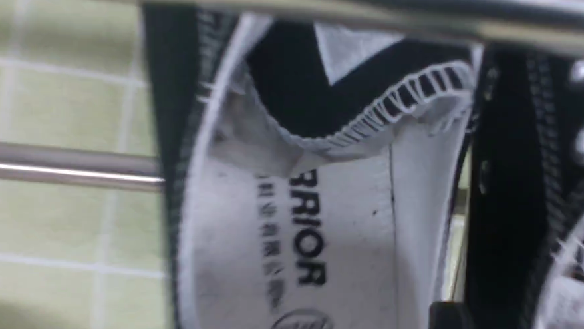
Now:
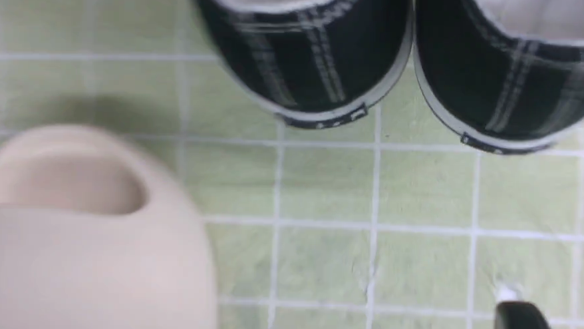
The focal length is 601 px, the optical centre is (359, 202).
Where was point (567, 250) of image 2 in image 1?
out of view
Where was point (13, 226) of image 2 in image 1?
out of view
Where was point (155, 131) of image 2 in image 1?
out of view
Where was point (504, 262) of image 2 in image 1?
out of view
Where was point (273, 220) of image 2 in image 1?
out of view
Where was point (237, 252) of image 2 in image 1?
out of view
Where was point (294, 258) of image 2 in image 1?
out of view
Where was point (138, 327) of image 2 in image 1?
out of view
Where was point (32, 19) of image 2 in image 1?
out of view
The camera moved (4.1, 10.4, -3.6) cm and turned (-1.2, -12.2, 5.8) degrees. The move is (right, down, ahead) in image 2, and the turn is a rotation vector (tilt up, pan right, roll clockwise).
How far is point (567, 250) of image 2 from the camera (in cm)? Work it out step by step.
Same point in image 1: out of view, so can't triangulate
Depth by eye ≈ 29.1 cm
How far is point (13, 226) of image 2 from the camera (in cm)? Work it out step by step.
Same point in image 1: out of view, so can't triangulate
Depth by eye ≈ 25.7 cm
